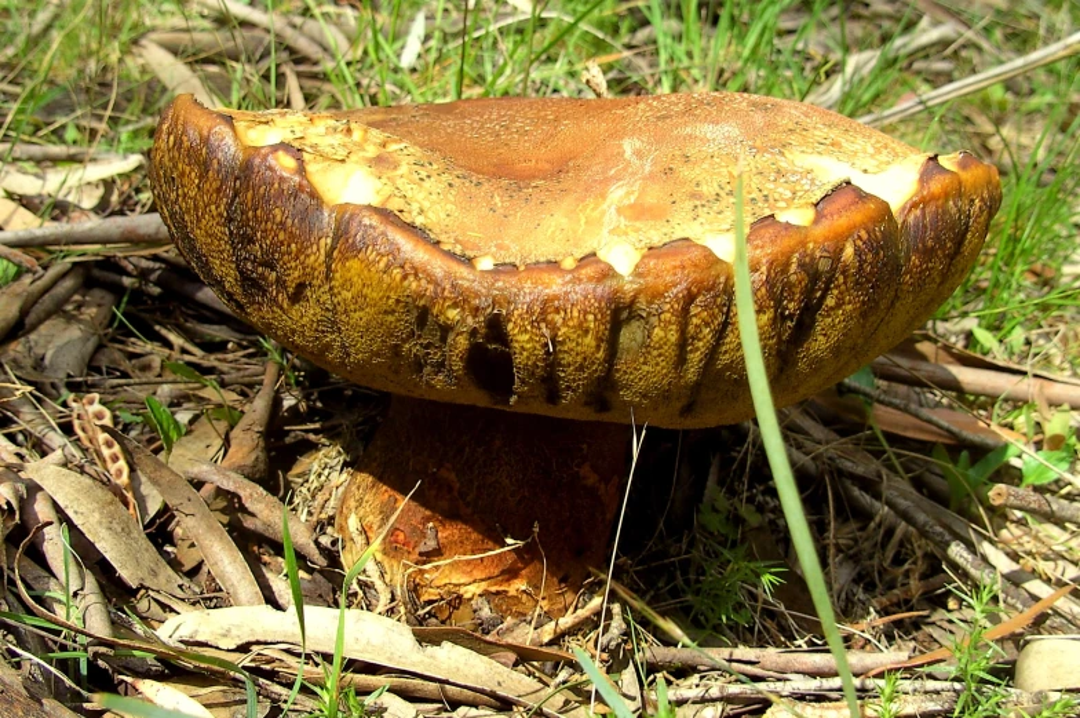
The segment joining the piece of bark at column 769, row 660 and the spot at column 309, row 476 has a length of 113 mm.
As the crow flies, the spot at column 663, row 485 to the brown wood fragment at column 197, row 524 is 107 mm.
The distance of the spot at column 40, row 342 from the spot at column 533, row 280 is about 159 mm.
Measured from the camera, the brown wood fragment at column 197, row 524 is 311 mm away.
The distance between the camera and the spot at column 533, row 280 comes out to 237 mm.
